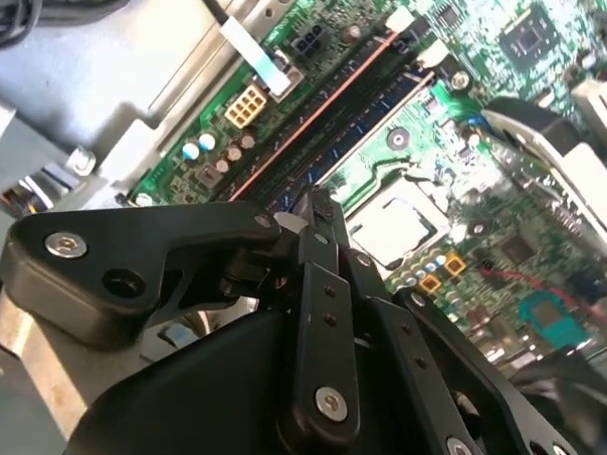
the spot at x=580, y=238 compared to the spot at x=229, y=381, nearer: The spot at x=229, y=381
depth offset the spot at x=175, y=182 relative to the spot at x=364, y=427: 6 inches
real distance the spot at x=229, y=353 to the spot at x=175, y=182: 6 inches
